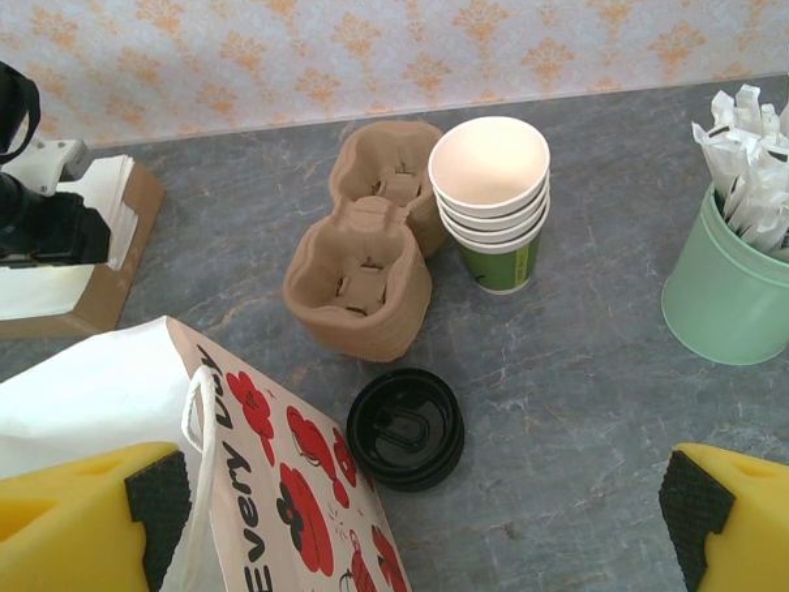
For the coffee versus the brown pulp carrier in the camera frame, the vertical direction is down.
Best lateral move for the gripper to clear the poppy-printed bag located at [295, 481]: right.
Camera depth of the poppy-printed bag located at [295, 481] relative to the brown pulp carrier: closer.
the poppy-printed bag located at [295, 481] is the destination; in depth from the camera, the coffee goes closer
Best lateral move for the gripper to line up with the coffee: left.
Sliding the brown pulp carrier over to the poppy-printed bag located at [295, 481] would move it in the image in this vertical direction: down.
